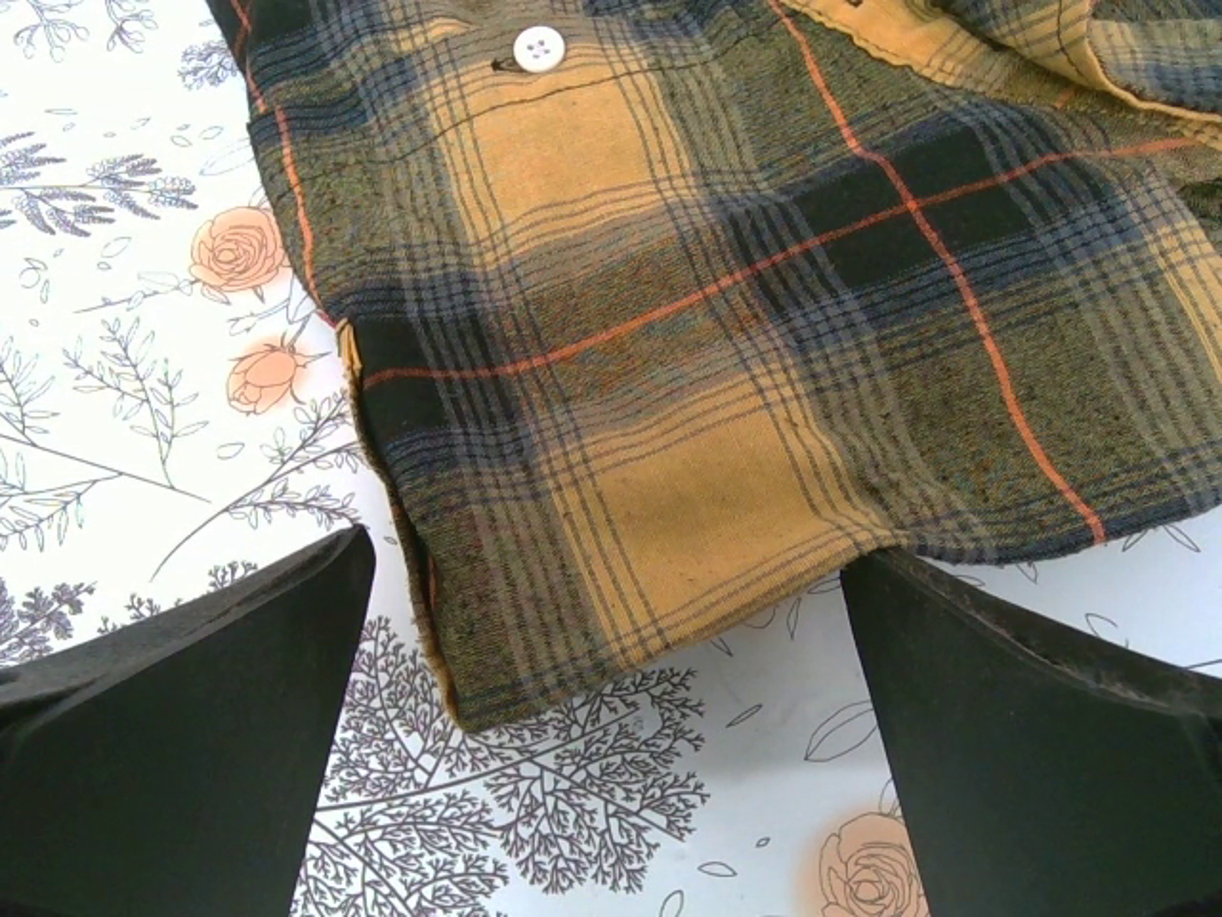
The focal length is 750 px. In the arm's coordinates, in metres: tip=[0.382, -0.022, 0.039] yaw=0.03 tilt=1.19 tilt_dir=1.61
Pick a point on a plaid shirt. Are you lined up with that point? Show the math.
Plaid shirt: at (726, 344)
Where the gripper would land if lowered vertically: (606, 552)
Gap right in the picture ~ 0.025 m
Gap up in the picture ~ 0.043 m
Picture right, in the arm's axes = (cos(yaw), sin(yaw)) = (cos(0.03), sin(0.03)) = (1.000, 0.030)
Picture up, in the arm's axes = (-sin(yaw), cos(yaw)) = (-0.030, 1.000)
Move = gap right * picture right + gap up * picture up = 0.025 * (1.000, 0.030) + 0.043 * (-0.030, 1.000) = (0.024, 0.044) m
Goal = tip + move = (0.382, -0.022) + (0.024, 0.044) = (0.406, 0.022) m
Length of the move = sqrt(0.024**2 + 0.044**2) = 0.050 m
Lined up (within 0.02 m)? 0.050 >= 0.02, so no
